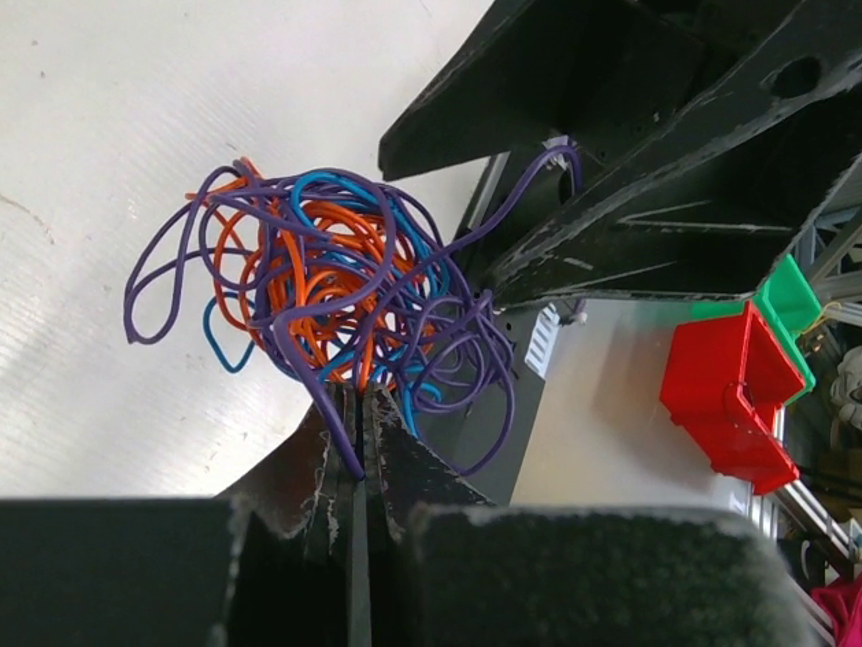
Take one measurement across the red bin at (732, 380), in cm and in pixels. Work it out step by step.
Actual size ≈ 20.0 cm
Edges: (687, 323), (793, 480)
Size in the image = √((793 − 687)² + (480 − 323)²) = 189 px
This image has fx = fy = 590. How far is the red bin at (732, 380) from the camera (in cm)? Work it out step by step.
Distance from the camera = focal length × actual size / size in the image = 590 × 20.0 / 189 = 62.4 cm
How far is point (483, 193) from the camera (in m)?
0.495
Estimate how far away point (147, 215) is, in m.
0.315
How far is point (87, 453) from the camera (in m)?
0.278
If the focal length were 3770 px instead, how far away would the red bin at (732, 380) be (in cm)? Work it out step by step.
Distance from the camera = focal length × actual size / size in the image = 3770 × 20.0 / 189 = 398.9 cm
